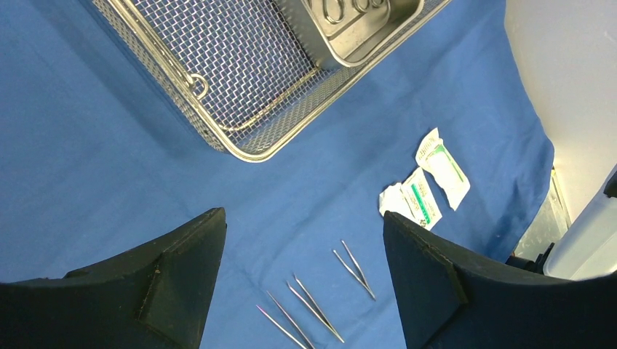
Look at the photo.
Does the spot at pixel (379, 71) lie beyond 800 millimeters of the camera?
No
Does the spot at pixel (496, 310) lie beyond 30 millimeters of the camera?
Yes
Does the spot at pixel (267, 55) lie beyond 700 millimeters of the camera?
No
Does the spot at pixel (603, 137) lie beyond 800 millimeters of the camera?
No
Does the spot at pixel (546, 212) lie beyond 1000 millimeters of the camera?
No
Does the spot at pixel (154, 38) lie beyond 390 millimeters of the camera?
No
